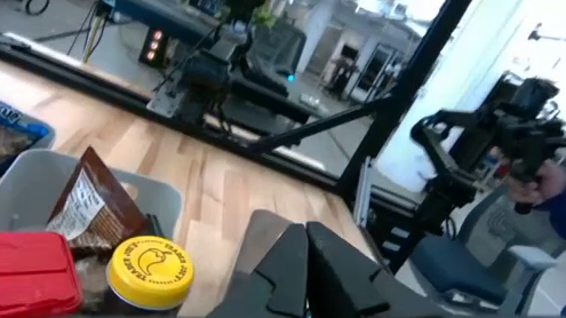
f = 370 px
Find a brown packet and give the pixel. (89, 211)
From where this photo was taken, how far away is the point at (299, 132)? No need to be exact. 75 cm
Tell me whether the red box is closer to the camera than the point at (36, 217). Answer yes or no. yes
